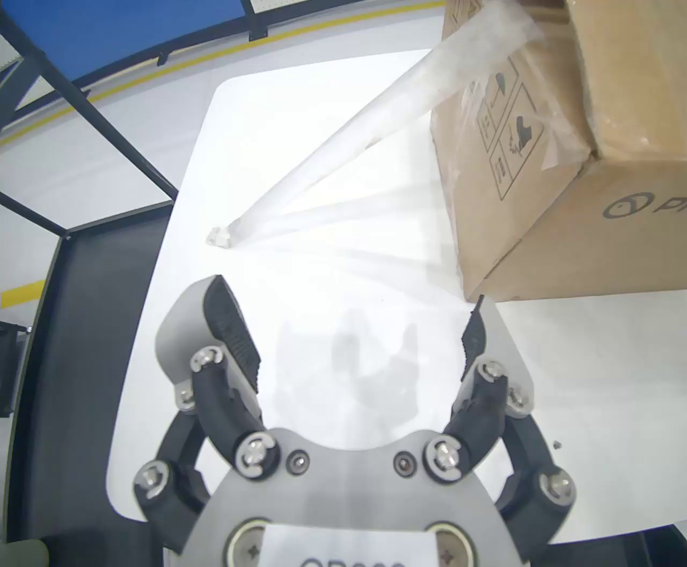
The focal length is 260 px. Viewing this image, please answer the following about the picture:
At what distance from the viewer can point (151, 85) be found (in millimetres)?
1638

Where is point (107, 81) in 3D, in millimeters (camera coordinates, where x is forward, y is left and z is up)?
(1772, 1865, 1542)

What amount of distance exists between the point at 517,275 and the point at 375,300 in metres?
0.115

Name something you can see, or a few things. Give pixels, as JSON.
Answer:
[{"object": "clear tape strip", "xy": [344, 155]}]

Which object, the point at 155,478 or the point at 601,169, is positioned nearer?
the point at 155,478

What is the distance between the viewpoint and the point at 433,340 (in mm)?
221

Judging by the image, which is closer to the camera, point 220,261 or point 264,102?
point 220,261

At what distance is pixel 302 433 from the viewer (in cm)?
20.7

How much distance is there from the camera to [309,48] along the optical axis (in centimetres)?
153.5

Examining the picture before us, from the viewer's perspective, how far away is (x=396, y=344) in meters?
0.224

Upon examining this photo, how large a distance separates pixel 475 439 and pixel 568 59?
159 millimetres

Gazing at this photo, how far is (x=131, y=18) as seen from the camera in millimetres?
1482

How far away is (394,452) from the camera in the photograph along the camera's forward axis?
5.8 cm

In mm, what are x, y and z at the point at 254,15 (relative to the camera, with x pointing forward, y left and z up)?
(1618, 658, 1821)

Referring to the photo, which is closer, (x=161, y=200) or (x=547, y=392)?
(x=547, y=392)

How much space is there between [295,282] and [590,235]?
22.5 centimetres

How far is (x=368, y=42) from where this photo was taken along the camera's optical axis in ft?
4.853

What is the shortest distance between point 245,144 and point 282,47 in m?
1.841
